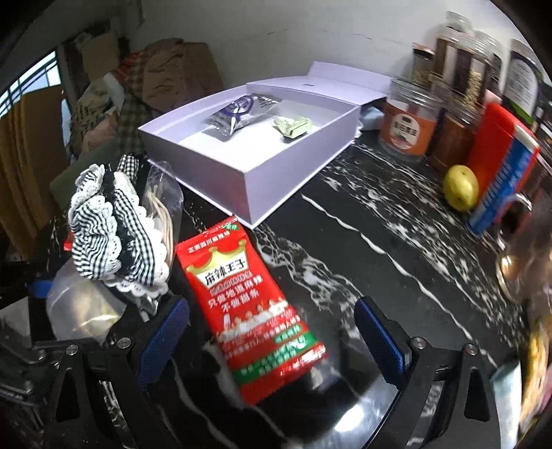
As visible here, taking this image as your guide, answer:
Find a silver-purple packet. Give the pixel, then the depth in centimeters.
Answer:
(238,113), 27.0 centimeters

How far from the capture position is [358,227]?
0.597 feet

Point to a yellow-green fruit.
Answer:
(461,187)

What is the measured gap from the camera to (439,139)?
0.22m

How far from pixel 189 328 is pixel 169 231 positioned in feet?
0.25

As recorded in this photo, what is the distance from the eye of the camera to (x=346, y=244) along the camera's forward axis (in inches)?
6.73

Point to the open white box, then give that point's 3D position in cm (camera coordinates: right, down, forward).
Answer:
(262, 162), at (-0.8, -5.3, 14.6)

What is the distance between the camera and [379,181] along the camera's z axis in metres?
0.23

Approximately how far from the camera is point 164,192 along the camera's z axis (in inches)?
6.34

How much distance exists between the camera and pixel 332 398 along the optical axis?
0.326 ft

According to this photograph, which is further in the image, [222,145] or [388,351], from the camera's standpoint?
[222,145]

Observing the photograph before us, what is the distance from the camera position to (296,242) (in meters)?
0.17

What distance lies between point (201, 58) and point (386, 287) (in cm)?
95.9

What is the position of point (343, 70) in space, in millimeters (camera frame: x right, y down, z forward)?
(175, -409, 385)

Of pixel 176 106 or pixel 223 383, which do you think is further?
pixel 176 106

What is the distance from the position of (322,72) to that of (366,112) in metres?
0.24

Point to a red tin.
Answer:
[500, 149]

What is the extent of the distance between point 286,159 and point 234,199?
0.05 metres

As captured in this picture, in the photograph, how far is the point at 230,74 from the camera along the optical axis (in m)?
0.71

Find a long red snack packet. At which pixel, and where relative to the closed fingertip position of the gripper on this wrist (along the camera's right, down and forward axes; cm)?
(252, 307), offset (-1.4, 0.9, 0.1)

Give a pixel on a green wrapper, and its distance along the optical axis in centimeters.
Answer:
(293, 126), 25.7 centimeters

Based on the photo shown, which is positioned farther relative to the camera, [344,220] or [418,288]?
[344,220]

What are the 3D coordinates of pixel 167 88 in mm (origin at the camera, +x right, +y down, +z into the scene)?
(-383, -536, 568)
